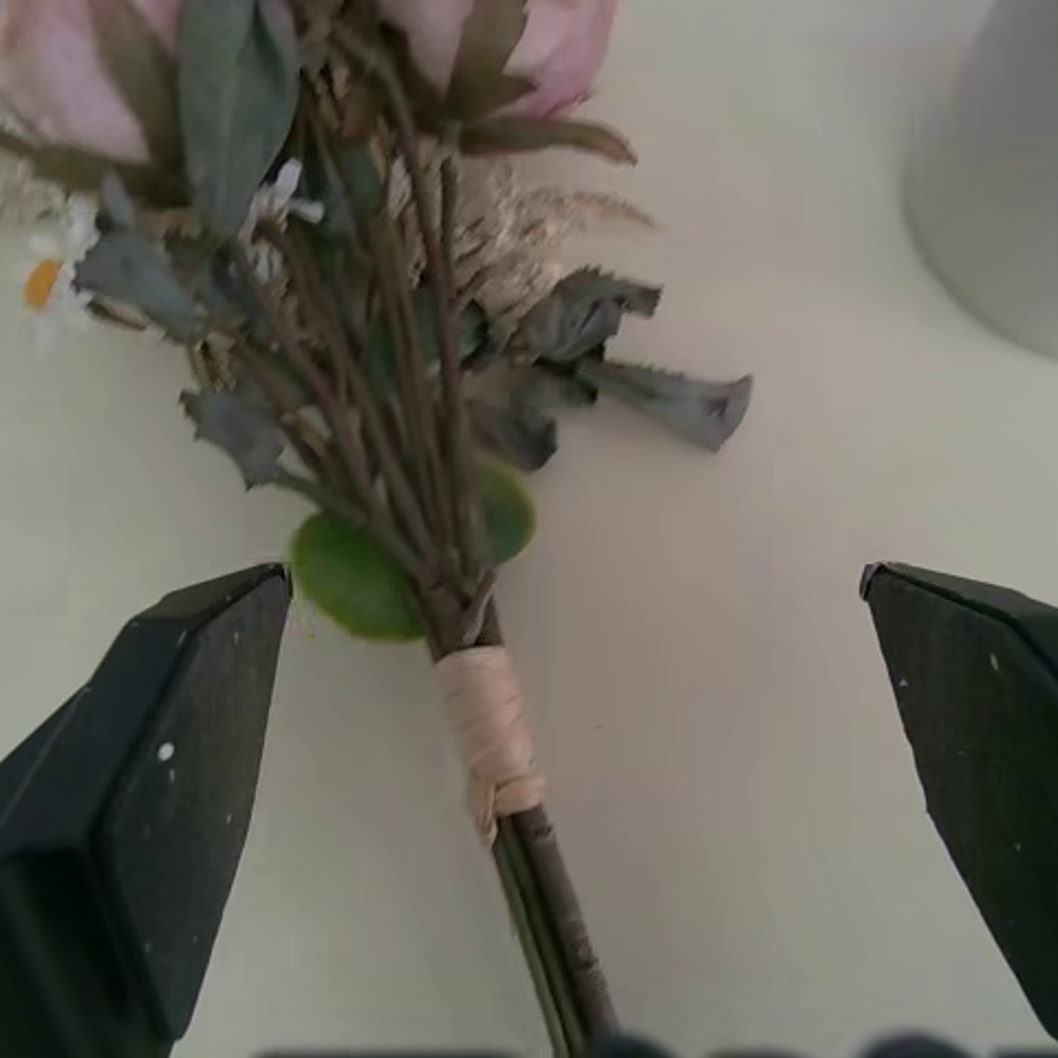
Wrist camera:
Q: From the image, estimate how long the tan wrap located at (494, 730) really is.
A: 27 mm
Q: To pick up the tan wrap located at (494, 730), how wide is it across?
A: 12 mm
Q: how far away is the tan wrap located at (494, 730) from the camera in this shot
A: 143 mm
